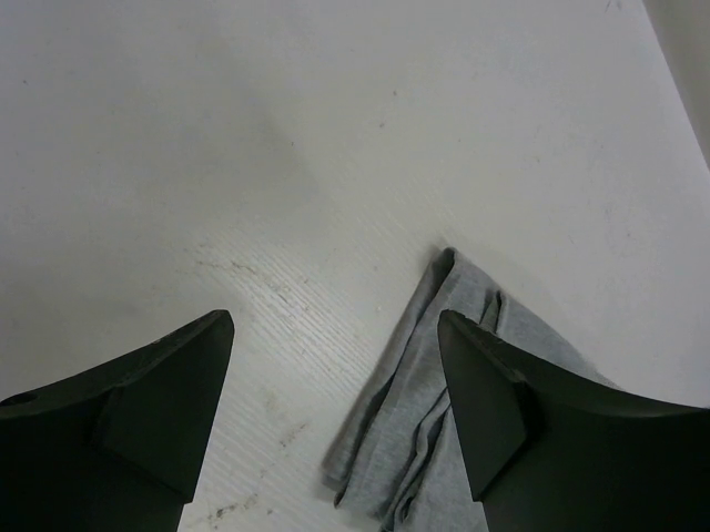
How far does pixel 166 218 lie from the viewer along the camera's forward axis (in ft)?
0.651

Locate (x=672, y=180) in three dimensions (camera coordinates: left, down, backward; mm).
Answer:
(-354, -100, -465)

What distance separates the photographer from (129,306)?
190 millimetres

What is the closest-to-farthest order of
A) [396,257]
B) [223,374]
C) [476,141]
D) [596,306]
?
[223,374], [396,257], [476,141], [596,306]

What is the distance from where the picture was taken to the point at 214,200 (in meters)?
0.209

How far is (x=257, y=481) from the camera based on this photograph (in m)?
0.220

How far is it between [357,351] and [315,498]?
0.084 metres

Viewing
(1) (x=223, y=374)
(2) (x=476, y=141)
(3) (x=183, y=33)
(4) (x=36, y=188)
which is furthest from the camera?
(2) (x=476, y=141)

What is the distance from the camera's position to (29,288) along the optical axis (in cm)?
17.1

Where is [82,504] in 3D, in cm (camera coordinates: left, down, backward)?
(4.3, 3.8, -7.0)

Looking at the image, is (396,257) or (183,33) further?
(396,257)

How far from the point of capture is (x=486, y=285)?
27.8 centimetres

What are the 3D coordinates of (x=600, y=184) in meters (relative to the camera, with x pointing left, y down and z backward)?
(-0.230, -0.080, -0.388)

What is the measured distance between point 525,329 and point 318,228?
15.1cm

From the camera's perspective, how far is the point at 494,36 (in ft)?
1.031

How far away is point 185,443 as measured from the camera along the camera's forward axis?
0.360ft

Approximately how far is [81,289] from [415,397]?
181 millimetres

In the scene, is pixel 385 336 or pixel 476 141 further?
pixel 476 141

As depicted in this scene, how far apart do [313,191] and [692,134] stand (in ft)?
1.649

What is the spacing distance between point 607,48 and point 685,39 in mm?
155

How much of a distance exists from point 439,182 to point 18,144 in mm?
225

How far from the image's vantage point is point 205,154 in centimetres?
20.7

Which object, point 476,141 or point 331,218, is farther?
point 476,141

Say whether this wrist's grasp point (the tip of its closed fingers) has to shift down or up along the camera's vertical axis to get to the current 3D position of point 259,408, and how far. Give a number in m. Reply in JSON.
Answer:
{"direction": "down", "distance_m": 0.053}

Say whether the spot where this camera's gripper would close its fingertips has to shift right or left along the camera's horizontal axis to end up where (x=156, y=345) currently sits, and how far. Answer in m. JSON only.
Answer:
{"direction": "left", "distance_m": 0.043}

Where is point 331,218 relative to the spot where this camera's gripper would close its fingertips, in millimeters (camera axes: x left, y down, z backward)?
(4, -47, -94)

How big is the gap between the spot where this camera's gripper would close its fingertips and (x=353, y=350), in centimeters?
10.5
